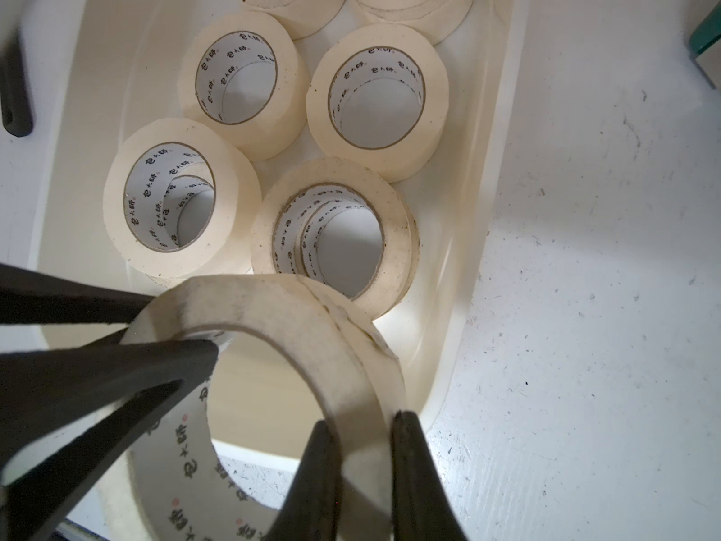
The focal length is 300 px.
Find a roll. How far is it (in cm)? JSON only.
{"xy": [384, 51], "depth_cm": 24.9}
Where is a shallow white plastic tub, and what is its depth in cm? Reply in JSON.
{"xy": [134, 34], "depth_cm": 27.8}
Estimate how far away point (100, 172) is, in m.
0.270
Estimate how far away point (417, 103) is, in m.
0.273
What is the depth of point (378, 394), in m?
0.079
